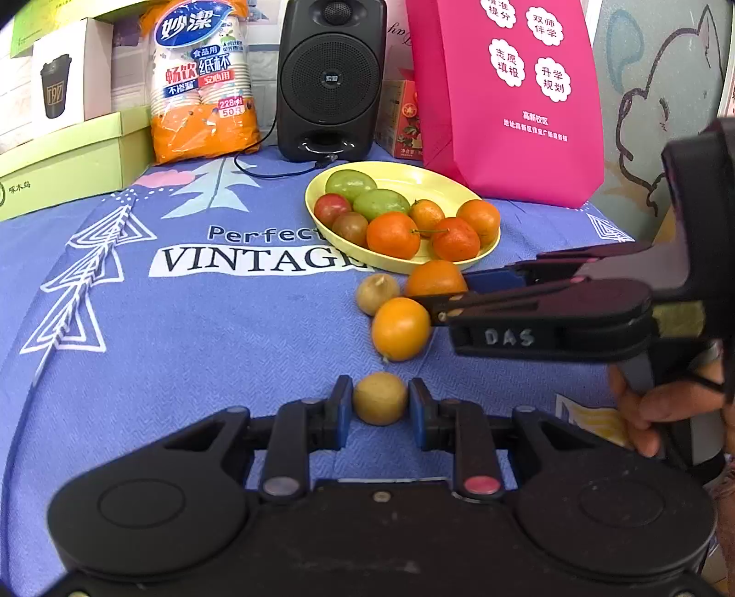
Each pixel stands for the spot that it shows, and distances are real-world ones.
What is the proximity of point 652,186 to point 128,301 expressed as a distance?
4.195ft

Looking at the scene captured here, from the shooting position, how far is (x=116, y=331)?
169mm

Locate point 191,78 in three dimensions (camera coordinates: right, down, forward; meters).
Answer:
(-0.239, -0.285, 0.315)

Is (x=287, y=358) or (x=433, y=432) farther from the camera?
(x=287, y=358)

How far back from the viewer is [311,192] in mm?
300

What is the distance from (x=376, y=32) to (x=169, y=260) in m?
0.345

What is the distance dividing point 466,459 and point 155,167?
47.1 cm

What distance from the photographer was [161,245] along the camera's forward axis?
23.7 centimetres

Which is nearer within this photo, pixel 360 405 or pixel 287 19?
pixel 360 405

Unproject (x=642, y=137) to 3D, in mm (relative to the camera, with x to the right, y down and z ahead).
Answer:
(736, -464, 659)

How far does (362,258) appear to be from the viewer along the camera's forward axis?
25.8 centimetres

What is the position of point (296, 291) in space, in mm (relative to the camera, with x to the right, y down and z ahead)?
(-57, -8, 228)

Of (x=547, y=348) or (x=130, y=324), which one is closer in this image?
(x=547, y=348)

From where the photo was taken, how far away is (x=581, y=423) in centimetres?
16.1

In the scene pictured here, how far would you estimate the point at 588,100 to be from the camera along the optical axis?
0.393 metres

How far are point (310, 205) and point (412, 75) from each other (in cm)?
28.0

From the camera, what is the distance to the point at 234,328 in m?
0.193

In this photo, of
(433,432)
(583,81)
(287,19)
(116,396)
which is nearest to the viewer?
(433,432)

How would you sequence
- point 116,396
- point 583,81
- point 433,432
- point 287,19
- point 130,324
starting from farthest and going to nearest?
1. point 583,81
2. point 287,19
3. point 130,324
4. point 116,396
5. point 433,432

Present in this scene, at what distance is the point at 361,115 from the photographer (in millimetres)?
380

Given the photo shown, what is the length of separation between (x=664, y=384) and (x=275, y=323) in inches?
8.63

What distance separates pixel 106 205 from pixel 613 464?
432mm

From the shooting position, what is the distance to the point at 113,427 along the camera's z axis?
0.124 meters
